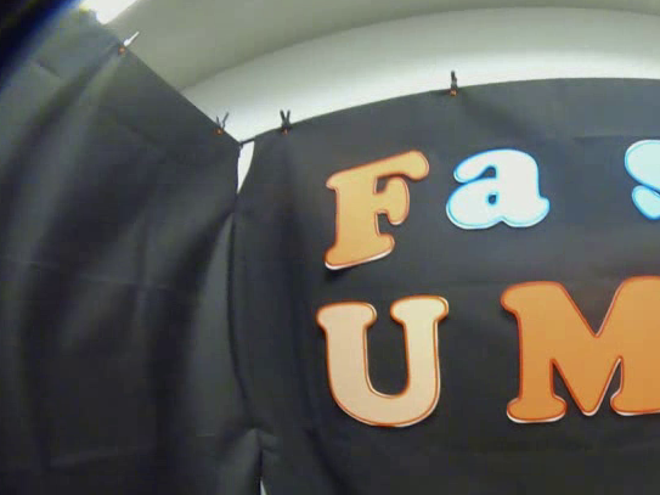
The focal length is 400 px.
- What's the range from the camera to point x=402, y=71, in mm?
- Approx. 1165 mm.
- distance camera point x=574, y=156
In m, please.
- Approx. 0.680 m.
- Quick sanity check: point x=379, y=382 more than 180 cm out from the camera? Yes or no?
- No.
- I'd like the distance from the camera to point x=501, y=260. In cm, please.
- Approx. 69.5 cm.
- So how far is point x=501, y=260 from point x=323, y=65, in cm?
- Approx. 113.9 cm.
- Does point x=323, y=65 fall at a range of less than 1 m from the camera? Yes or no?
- No.
